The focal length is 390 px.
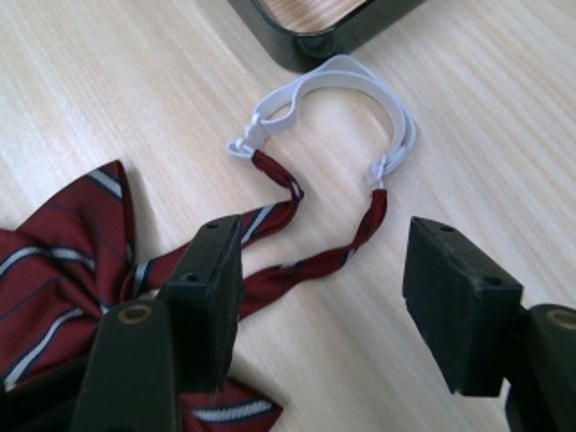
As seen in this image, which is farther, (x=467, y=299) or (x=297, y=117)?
(x=297, y=117)

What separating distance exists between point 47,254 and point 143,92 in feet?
0.263

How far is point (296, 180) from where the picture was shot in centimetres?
16.5

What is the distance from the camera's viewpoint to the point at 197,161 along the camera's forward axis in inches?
6.69

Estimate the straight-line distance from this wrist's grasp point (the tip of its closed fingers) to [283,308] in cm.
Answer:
5.8

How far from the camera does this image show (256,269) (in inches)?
6.42

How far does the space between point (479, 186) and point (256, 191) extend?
94mm

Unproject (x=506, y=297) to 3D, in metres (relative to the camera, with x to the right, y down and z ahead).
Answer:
(0.038, 0.014, 0.069)

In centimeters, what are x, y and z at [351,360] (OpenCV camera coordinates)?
(2.6, 5.8, 15.7)

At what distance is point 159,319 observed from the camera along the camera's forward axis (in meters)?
0.066

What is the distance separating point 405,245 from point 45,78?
177 millimetres

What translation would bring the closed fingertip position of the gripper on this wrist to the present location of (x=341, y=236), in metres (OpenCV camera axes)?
(0.014, 0.002, 0.052)

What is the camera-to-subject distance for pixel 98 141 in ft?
0.565

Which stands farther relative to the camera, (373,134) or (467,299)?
(373,134)

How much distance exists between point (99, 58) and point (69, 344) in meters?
0.125

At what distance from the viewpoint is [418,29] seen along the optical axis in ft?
0.574

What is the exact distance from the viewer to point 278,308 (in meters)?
0.161

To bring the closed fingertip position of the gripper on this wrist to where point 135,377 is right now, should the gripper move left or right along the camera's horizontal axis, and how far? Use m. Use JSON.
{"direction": "left", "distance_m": 0.029}

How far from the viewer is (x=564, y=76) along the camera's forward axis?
0.559 ft

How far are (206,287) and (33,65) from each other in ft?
0.556

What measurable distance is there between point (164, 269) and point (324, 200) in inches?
2.81

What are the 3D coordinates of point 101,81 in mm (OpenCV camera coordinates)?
(-84, -61, 176)

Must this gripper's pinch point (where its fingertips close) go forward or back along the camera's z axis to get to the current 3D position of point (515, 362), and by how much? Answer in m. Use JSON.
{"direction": "back", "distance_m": 0.043}

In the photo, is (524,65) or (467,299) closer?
(467,299)

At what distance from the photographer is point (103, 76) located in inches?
6.94
